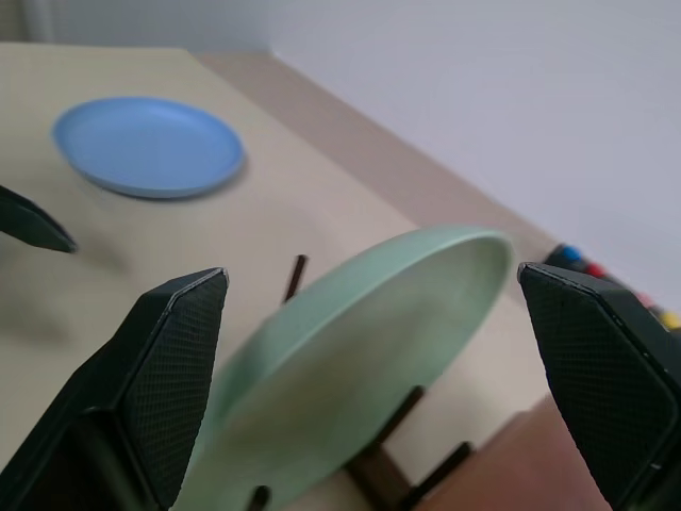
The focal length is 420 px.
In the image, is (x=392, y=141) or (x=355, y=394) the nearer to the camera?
(x=355, y=394)

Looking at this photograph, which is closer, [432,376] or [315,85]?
[432,376]

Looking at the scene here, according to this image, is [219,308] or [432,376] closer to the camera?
[219,308]

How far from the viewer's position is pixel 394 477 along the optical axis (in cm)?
26.5

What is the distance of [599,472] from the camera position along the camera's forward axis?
0.234 feet

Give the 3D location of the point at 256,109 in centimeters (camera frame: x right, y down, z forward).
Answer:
(-12.2, -23.1, 66.3)

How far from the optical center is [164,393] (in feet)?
0.221

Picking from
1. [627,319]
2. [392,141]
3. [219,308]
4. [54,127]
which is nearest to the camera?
[627,319]

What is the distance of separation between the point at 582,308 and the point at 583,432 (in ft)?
0.075

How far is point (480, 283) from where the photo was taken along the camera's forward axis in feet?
0.768

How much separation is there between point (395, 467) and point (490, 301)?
4.90 inches

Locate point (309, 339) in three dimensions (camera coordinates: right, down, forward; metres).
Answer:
(-0.007, 0.022, 0.111)

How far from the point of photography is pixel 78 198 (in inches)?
15.35

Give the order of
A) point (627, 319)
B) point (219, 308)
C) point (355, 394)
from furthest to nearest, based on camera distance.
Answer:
point (355, 394), point (219, 308), point (627, 319)

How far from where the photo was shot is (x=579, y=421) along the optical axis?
77 millimetres

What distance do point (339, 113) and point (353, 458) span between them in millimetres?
616

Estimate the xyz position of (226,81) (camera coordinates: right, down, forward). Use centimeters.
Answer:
(-18.3, -29.4, 70.7)

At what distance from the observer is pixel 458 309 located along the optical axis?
0.246 meters

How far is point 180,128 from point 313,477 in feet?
1.480

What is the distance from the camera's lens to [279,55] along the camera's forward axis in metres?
0.846

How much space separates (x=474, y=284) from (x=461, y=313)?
2.4 centimetres

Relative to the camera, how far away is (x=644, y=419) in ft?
0.202

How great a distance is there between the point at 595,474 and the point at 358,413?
0.191 meters
